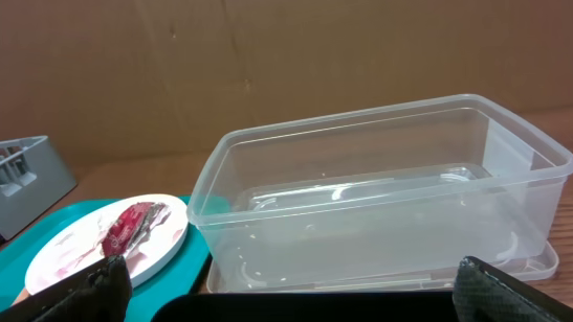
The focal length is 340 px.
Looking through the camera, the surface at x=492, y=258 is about 30.0 cm away.
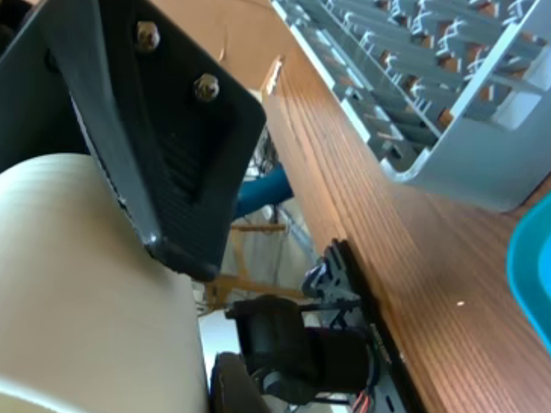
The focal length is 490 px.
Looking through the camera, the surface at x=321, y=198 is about 68.2 cm away.
